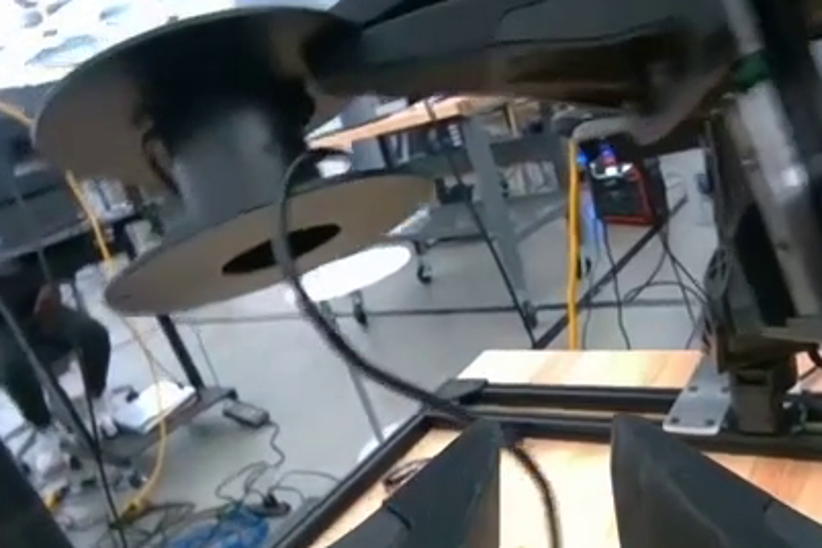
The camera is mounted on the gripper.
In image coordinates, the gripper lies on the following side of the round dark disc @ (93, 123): right.
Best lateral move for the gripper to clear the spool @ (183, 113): right.
